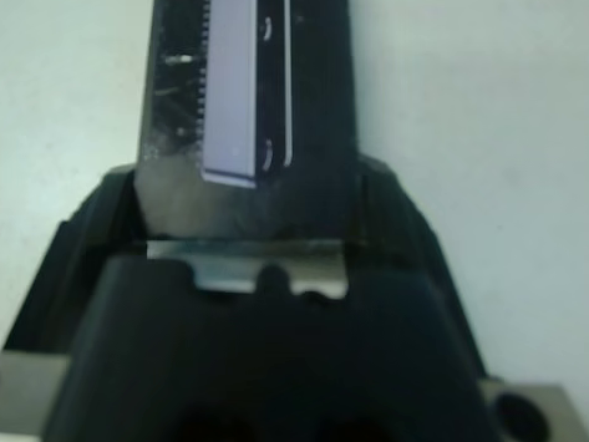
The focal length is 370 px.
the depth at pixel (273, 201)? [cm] 8.9 cm
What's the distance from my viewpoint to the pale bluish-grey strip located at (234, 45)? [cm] 9.5 cm
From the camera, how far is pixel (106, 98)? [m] 0.132 m
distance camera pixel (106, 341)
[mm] 46 mm
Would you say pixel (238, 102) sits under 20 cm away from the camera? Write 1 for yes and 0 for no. 1
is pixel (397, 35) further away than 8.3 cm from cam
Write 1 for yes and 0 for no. 1
